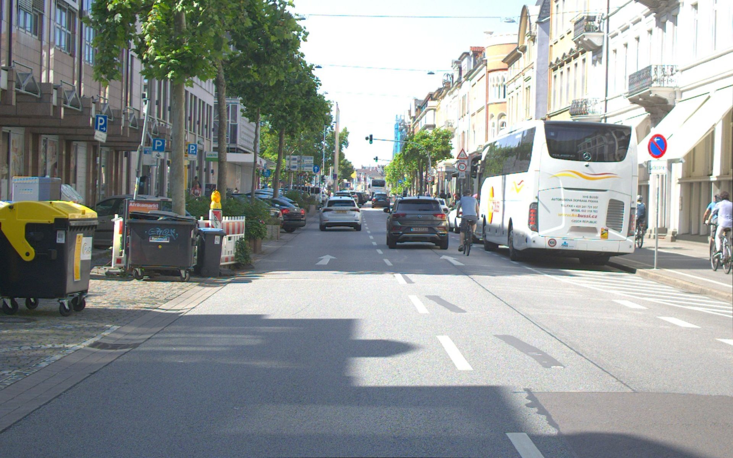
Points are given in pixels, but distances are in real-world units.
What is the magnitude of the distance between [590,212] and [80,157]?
94.4ft

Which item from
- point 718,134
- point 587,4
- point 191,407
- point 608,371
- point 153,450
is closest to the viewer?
point 153,450

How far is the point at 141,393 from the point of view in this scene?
1008 centimetres

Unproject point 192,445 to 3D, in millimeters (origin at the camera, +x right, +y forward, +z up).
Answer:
(-1034, 7875, -1322)

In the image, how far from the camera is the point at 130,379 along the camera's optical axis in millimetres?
10891

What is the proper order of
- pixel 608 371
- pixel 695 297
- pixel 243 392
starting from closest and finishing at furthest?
1. pixel 243 392
2. pixel 608 371
3. pixel 695 297

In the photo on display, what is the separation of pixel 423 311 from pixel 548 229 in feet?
43.2

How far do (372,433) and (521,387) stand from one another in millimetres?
2392

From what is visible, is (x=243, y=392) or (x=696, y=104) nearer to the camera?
(x=243, y=392)

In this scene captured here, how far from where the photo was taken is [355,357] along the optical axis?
1241 centimetres

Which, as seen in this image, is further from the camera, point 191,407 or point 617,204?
point 617,204

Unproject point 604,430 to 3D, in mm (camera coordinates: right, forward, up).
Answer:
(1573, 8552, -1337)

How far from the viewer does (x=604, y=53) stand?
2596 inches

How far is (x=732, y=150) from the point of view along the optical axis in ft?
140

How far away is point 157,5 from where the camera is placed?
27.8m

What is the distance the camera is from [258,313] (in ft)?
56.0

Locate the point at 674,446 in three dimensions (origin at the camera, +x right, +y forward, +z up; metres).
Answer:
(1.91, 8.04, -1.36)

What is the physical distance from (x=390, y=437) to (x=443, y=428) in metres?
0.44

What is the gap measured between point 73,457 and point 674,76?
46.4 metres

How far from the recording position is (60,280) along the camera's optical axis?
16606mm

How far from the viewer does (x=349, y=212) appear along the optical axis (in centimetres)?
5541

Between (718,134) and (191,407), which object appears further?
(718,134)

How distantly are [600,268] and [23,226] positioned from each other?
54.1 ft
